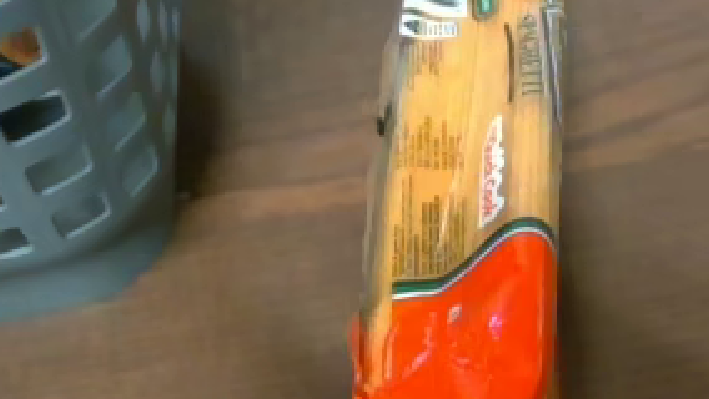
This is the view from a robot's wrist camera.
- How far is the point at (238, 278) located from the point at (28, 327) (millimetres)? Number only.
= 80
- Can you tell if the point at (448, 145) is more than 500 mm away from the camera?
= no
- Could you estimate how far the point at (595, 350) is from the camera (millimetres)? Number only.
= 264
- I need to know if the point at (28, 327) is closer than 200 mm to the camera.
= no
- Would you say the point at (665, 268) is behind the point at (702, 96), depth-wise, from the camera's view?
= no
- the depth at the point at (278, 130) (millimetres)? Number only.
= 358
- Next, the distance between the point at (702, 96) and the point at (448, 145). Answer in millimetres. Number only.
= 131
- Depth to the point at (238, 278), please. Answer in millimetres. Number only.
= 304
